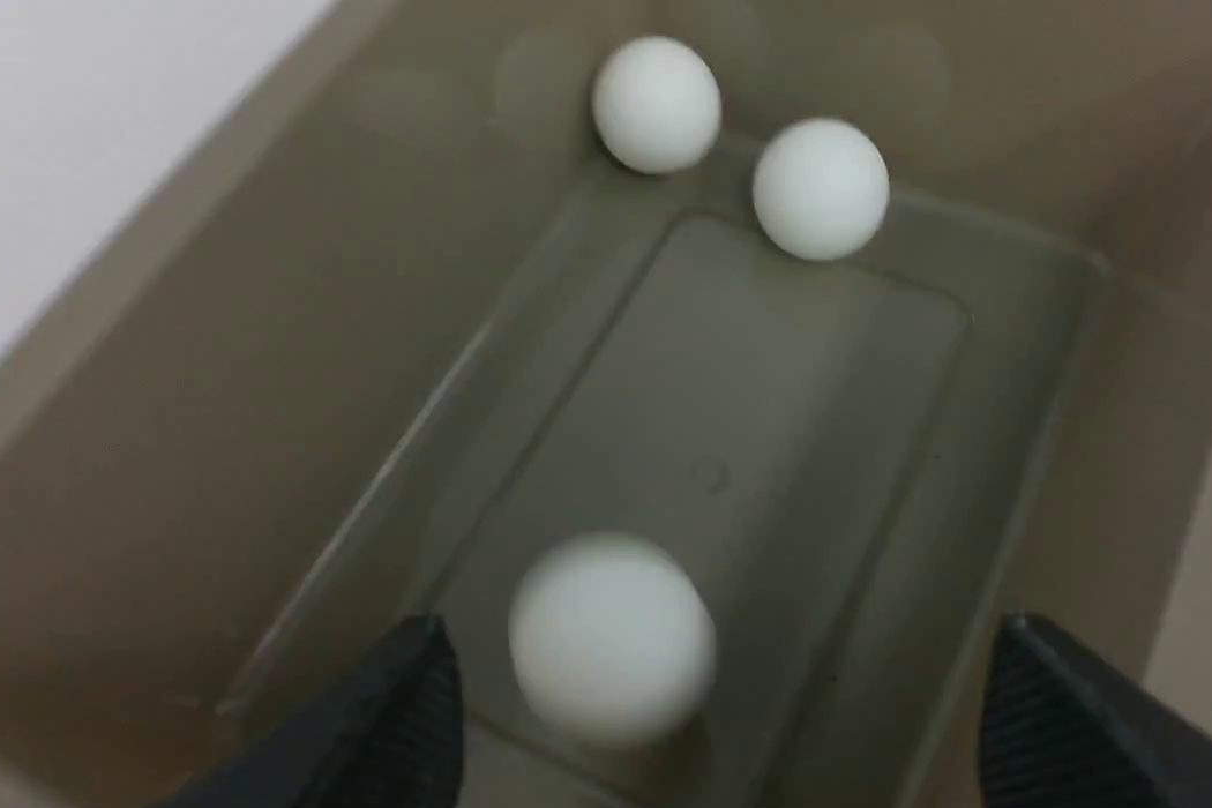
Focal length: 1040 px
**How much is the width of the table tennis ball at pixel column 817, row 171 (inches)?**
1.5 inches

